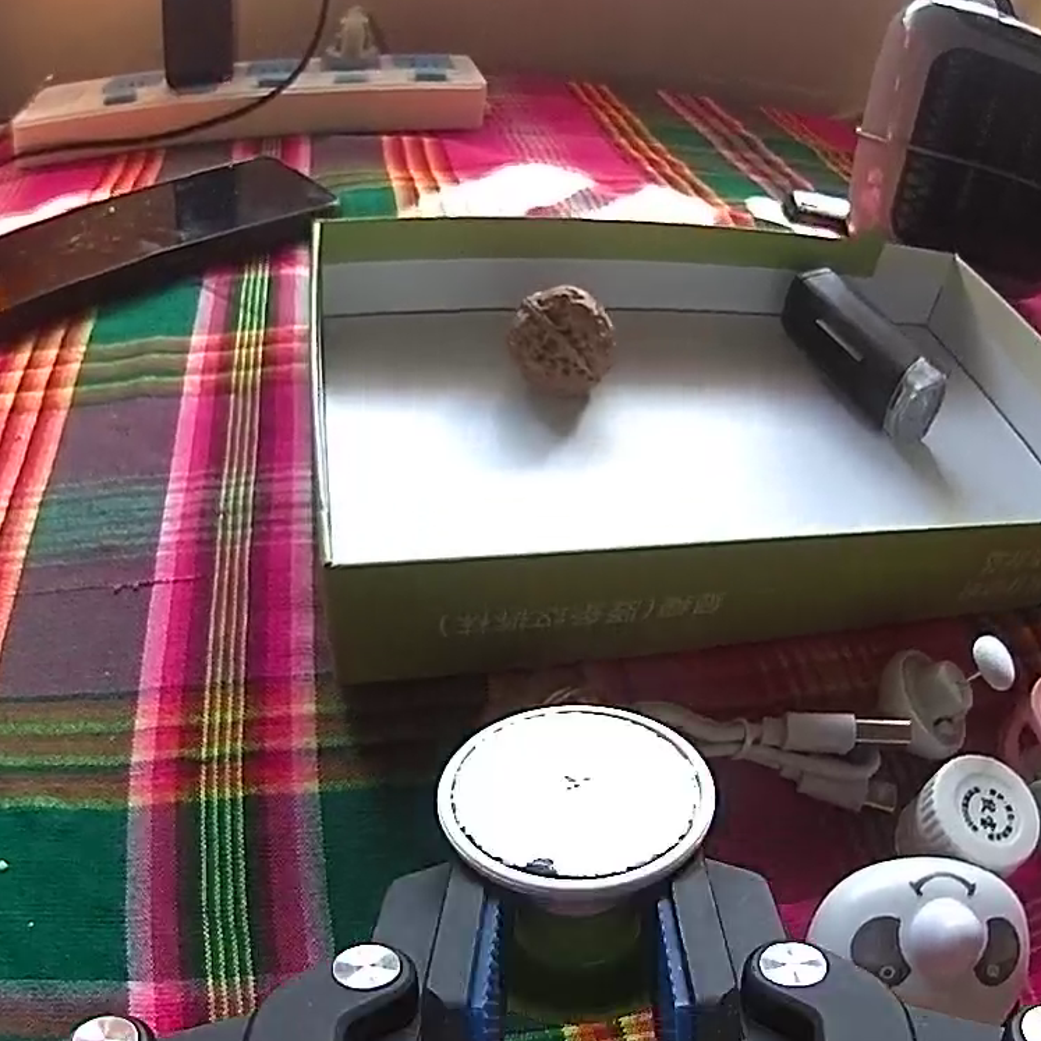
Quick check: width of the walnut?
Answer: 1.2 inches
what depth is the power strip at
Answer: 15.0 inches
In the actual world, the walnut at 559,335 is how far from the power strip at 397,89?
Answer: 9.9 inches
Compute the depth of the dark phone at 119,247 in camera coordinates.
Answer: 10.4 inches
